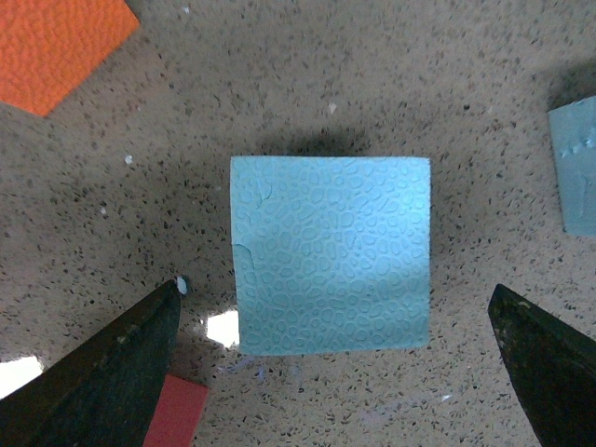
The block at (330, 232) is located 18 millimetres from the end effector's fingertips.
